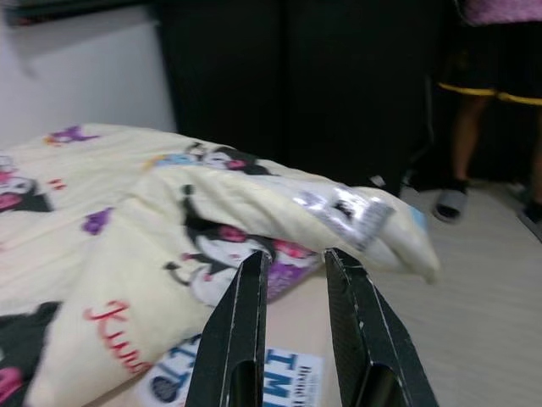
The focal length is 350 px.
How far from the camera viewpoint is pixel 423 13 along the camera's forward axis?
98.9cm

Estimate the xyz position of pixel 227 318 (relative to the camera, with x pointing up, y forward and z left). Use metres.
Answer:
(-0.026, 0.079, 0.010)

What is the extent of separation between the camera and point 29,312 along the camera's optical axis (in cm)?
48.9

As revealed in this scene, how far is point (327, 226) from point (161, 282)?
25.8cm

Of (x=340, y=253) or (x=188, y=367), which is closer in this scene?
(x=340, y=253)

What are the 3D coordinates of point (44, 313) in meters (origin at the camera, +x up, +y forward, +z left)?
(-0.155, 0.487, 0.320)

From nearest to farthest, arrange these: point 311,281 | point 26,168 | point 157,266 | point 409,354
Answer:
point 409,354, point 157,266, point 311,281, point 26,168

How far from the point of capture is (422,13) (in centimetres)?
98.8

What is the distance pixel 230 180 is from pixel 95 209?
1.033ft

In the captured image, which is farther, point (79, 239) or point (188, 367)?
point (79, 239)

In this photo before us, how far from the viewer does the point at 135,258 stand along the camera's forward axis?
499mm

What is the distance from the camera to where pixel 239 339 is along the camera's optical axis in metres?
0.073

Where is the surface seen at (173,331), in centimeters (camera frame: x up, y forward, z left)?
(-17.4, 47.0, 13.4)

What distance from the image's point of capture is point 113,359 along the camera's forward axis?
435 mm

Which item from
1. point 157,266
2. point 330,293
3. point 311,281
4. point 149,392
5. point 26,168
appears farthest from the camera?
point 26,168

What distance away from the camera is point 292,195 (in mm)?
547

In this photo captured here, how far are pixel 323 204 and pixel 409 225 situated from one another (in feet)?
0.605

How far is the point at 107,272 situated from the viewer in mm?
479

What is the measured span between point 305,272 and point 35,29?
0.927 meters

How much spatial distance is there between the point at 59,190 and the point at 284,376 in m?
0.623

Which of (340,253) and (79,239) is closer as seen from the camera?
(340,253)

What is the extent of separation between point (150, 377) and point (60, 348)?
111mm

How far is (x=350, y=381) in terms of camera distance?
7.7 cm
